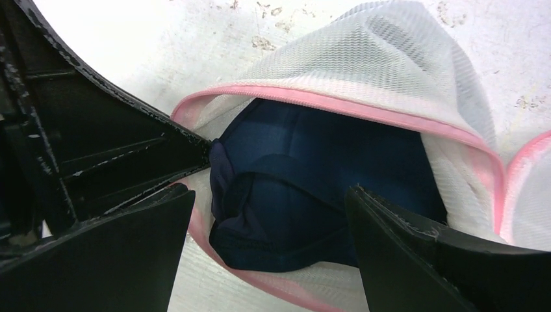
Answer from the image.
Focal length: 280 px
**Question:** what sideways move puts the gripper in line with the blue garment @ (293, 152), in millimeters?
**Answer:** 14 right

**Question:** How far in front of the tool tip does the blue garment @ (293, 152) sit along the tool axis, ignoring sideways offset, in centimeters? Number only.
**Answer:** 1.6

